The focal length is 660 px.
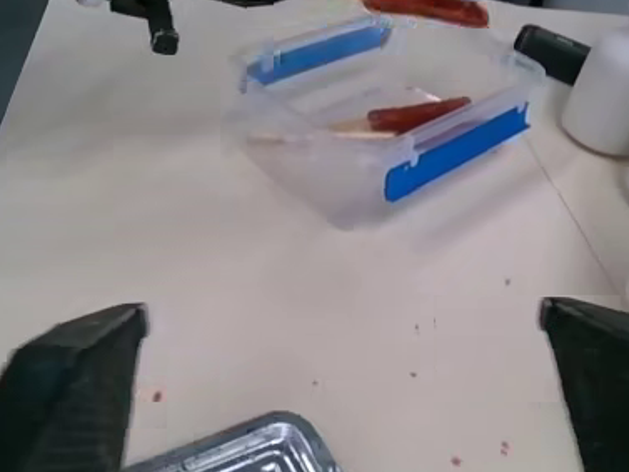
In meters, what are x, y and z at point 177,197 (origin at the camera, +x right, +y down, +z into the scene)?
(-0.086, -0.024, 0.419)

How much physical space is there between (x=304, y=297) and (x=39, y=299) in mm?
141

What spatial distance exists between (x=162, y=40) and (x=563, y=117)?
0.336 meters

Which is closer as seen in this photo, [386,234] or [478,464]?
[478,464]

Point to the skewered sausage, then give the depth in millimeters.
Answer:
(426, 5), 431 millimeters

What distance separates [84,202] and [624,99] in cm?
39.9

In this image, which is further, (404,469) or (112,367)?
(404,469)

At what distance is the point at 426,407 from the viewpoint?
12.76 inches

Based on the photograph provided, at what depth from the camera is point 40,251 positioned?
0.371 meters

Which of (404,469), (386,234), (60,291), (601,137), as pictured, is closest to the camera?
(404,469)

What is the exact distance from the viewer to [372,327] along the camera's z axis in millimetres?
360

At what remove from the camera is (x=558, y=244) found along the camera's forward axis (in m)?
0.437

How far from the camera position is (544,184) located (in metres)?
0.487

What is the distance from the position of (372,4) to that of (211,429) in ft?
0.917

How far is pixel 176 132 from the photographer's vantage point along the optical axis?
1.543 ft

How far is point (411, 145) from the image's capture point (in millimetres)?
400

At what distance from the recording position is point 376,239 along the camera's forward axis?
0.415 meters

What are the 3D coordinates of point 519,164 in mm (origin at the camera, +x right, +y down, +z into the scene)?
(155, -54, 503)
